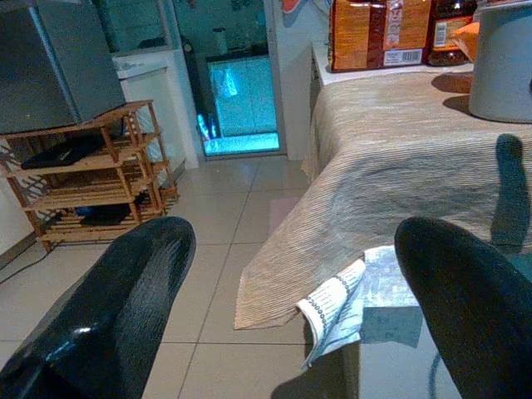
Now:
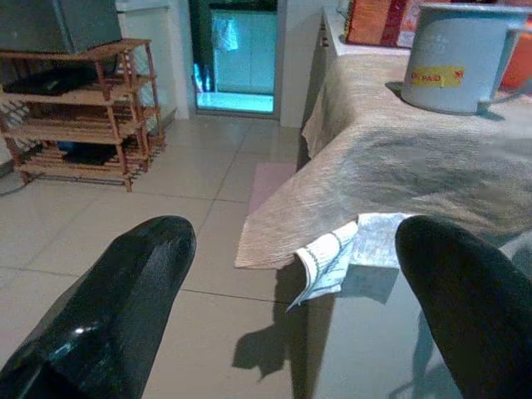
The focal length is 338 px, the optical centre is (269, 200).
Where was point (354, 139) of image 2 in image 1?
[341, 170]
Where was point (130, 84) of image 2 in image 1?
[137, 143]
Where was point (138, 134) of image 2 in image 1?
[150, 189]
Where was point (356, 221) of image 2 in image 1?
[362, 259]
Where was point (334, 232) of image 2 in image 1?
[339, 275]
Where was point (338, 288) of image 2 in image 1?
[357, 337]
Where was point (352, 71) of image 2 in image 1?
[338, 99]
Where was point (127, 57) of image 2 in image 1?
[131, 119]
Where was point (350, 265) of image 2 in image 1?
[365, 309]
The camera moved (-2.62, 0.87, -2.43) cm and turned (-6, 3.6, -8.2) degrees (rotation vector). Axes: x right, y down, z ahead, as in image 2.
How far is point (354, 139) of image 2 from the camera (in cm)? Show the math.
In image 1: (341, 170)
Lens distortion: small
Without the rotation = (341, 170) rotated by (6, -3.6, 8.2) degrees = (326, 144)
Shift in x = 326 - 354 = -28 px
Pixels from centre = 326 - 269 = 57 px
Depth = (focal length * move right - pixels from centre * move ahead) / shift = (338 * (-2.62) - 57 * (-2.43)) / (-28) = (-885.56 - (-138.51)) / (-28) = -747.05 / (-28) = 26.7 cm
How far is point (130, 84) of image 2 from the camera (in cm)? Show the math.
In image 1: (137, 143)
Lens distortion: small
Without the rotation = (137, 143) rotated by (6, -3.6, 8.2) degrees = (121, 83)
Shift in x = 121 - 130 = -9 px, too small to triangulate
Estimated depth ~ 142.1 cm
